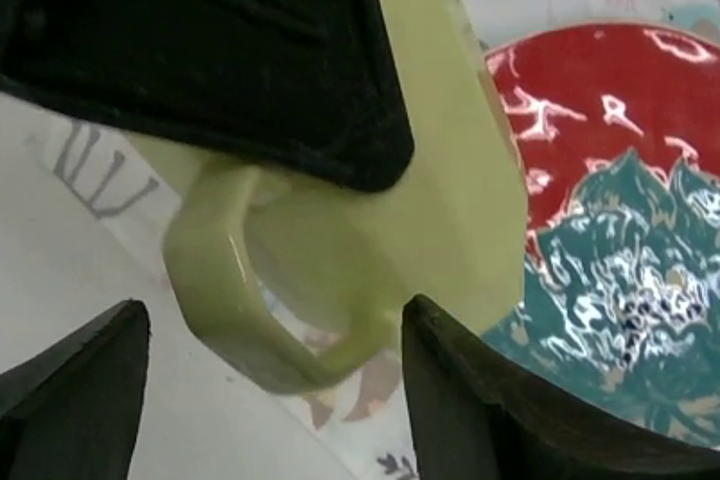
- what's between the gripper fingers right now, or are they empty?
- handle of a yellow-green mug
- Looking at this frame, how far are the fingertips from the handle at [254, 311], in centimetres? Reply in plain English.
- Distance is 3.1 centimeters.
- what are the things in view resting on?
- a white surface with a printed pattern
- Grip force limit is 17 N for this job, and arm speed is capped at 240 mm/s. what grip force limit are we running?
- The grip force limit is 17 N.
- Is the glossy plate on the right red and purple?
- No, the glossy plate-like piece is red and teal green.
